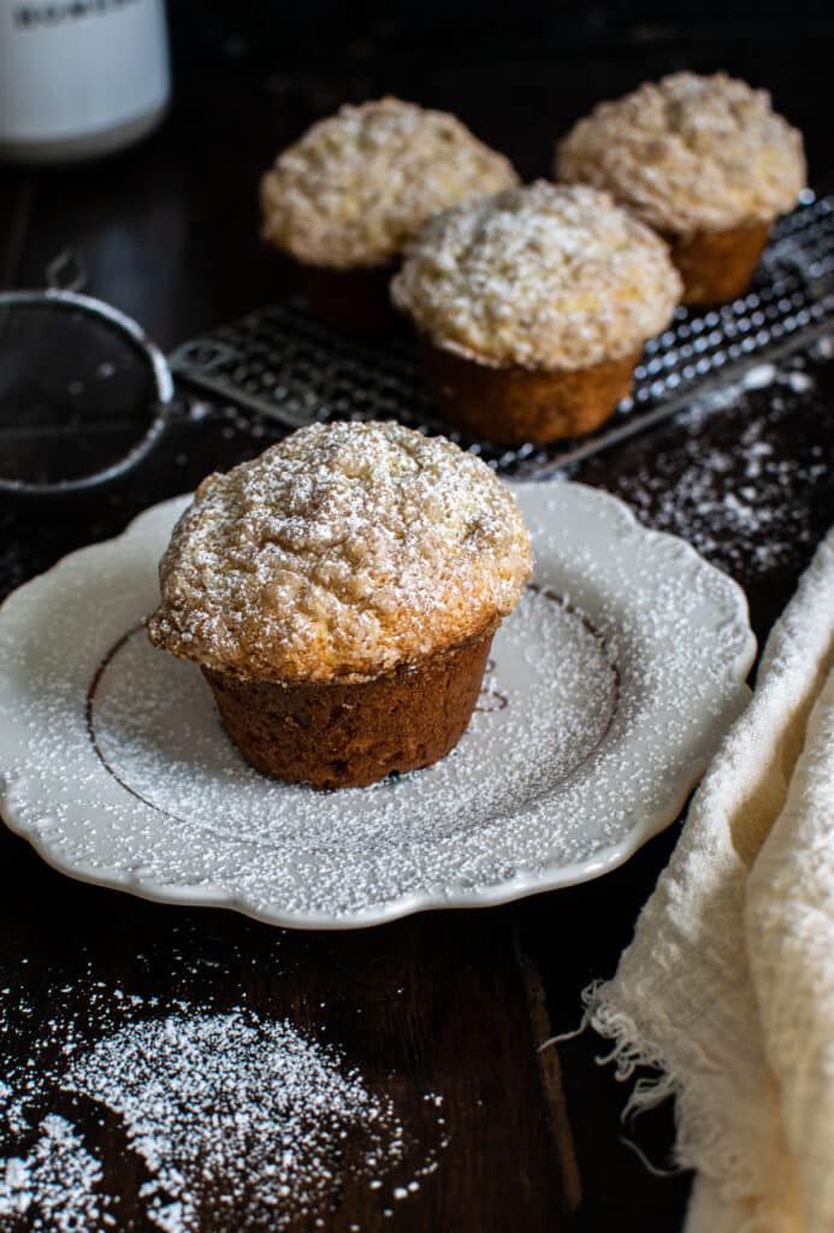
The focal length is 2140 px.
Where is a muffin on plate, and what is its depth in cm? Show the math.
Location: (344, 597)
Edges: (232, 737), (462, 453)
Apparent span = √((462 − 232)² + (737 − 453)²) = 365 px
Actual span ≈ 8.2 cm
Depth = focal length × actual span / apparent span = 2140 × 8.2 / 365 = 48.1 cm
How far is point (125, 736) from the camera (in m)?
0.502
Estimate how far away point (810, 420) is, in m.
0.660
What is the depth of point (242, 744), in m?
0.498
